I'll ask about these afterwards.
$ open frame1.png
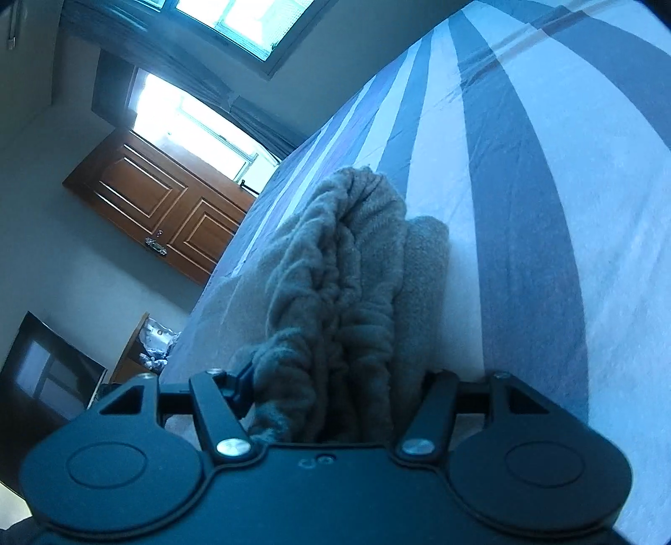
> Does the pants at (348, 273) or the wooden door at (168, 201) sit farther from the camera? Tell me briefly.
The wooden door is further.
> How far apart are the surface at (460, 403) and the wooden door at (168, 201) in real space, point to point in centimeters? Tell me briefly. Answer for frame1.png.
~248.4 cm
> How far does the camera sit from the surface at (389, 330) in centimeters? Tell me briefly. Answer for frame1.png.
The depth is 10.9 cm.
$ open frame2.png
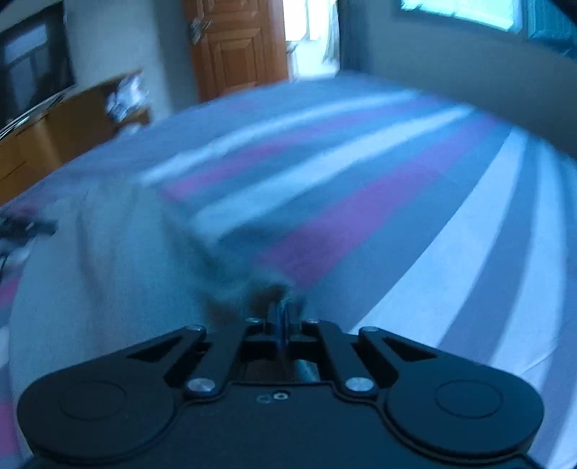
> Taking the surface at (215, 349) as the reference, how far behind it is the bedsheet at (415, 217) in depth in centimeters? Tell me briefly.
Around 19.5 cm, I think.
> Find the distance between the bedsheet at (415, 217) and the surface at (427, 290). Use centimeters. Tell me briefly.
I'd say 10.4 cm.
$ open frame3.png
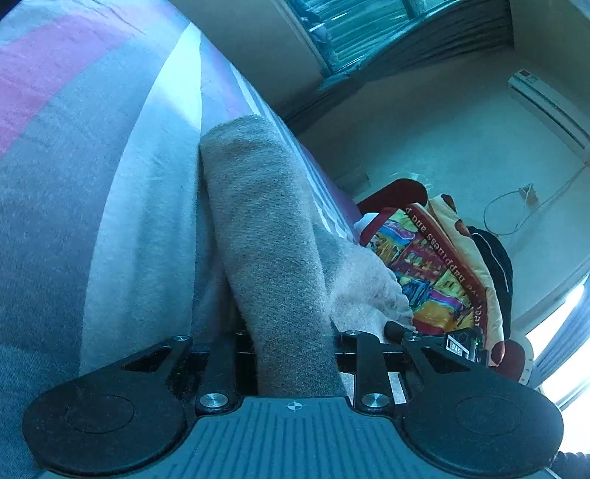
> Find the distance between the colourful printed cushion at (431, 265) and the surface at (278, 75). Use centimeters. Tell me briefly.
About 143.6 cm apart.
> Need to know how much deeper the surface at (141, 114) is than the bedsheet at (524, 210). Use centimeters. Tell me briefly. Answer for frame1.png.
198.8 cm behind.
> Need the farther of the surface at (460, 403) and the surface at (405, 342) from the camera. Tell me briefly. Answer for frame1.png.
The surface at (405, 342) is further.
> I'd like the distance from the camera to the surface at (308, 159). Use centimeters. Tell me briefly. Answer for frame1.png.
74.3 cm from the camera.
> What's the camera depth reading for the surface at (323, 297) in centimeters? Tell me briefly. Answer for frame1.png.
It's 11.2 cm away.
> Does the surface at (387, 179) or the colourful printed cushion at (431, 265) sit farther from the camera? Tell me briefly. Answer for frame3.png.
It's the surface at (387, 179).
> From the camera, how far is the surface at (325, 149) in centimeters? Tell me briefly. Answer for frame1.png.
Close to 63.7 cm.
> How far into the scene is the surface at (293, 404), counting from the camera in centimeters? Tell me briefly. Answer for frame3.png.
6.2 cm.
